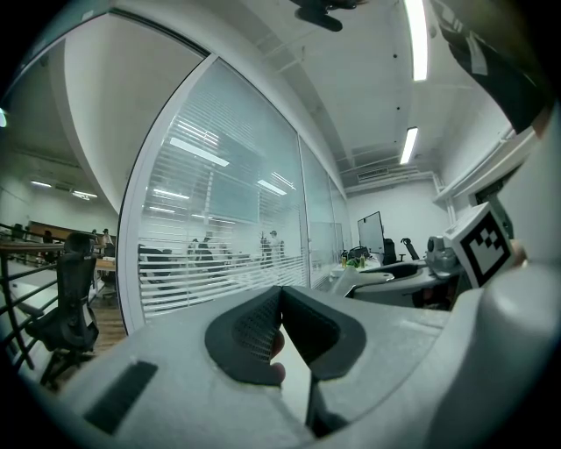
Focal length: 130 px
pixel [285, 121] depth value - 1159 millimetres
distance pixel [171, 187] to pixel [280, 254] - 656 millimetres
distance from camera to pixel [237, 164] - 624 millimetres
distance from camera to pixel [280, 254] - 807 millimetres
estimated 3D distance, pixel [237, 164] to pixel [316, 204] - 1014 millimetres
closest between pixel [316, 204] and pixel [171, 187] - Pixel [171, 187]
